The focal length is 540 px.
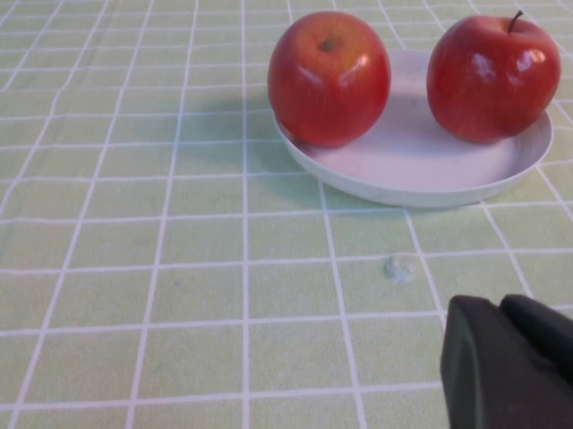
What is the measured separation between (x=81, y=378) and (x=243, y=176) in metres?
0.161

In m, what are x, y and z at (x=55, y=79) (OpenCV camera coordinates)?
(-0.189, -0.119, 0.451)

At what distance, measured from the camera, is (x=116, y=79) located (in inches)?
17.74

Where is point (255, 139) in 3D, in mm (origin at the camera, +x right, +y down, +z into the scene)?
(-19, -58, 383)

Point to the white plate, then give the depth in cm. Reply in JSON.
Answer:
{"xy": [421, 161], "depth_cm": 35.8}

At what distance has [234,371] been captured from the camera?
0.800 ft

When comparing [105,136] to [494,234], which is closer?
[494,234]

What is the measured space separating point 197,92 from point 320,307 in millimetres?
237

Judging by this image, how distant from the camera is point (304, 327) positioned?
0.261 meters

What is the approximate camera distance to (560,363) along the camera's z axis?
0.084 meters

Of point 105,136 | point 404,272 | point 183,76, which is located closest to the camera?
point 404,272

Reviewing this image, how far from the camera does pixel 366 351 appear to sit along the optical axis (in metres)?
0.251

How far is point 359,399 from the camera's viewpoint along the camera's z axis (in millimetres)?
233

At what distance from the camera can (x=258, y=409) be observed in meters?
0.229

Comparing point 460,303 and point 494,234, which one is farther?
point 494,234

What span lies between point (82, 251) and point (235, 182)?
0.101 meters

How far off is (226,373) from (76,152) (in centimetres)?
20.9

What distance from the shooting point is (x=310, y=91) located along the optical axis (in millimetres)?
322
